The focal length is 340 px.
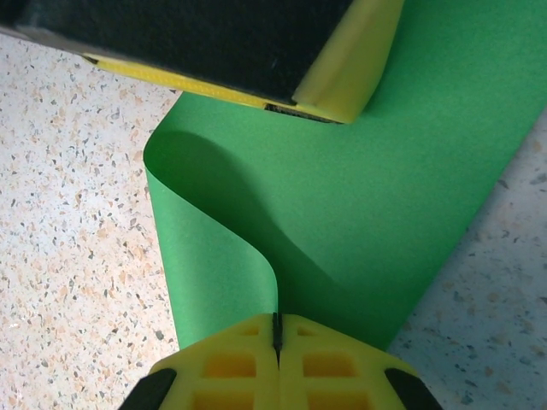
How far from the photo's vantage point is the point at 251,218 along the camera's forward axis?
10.7 cm

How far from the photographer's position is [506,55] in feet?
0.26

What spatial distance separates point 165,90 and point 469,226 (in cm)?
10.9

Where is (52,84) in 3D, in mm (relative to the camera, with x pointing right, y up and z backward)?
(-100, 56, -149)

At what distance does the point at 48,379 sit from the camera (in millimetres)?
149

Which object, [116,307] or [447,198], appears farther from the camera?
[116,307]

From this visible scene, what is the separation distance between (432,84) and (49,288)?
0.559 ft

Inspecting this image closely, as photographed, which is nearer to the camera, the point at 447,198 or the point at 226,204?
the point at 447,198

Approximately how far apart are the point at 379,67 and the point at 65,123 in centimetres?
13.5

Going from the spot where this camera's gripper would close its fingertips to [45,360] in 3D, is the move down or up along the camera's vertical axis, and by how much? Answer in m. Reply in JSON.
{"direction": "down", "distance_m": 0.034}

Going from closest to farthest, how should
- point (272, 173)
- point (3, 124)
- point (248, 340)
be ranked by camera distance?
point (248, 340)
point (272, 173)
point (3, 124)

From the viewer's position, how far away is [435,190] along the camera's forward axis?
84mm

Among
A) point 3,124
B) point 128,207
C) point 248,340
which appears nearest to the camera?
point 248,340

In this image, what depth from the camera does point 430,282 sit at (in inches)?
3.39

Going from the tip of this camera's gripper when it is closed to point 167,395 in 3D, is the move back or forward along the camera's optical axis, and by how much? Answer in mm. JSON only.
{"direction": "back", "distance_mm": 38}

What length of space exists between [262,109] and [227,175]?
24mm

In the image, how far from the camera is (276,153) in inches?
4.08

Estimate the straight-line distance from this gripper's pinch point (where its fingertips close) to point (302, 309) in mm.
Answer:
11

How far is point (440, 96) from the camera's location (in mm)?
84

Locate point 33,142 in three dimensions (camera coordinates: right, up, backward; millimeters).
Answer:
(-113, 31, -155)

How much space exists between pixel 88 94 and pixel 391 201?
0.13m

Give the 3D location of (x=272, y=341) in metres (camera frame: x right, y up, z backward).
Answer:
(-0.001, -0.029, -0.074)

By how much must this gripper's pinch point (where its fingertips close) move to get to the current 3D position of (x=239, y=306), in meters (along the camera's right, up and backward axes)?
(-0.013, 0.003, -0.014)

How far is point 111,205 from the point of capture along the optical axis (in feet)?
0.44

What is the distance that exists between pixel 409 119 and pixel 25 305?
0.18 meters

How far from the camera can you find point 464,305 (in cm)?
8.4

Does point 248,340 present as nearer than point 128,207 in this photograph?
Yes
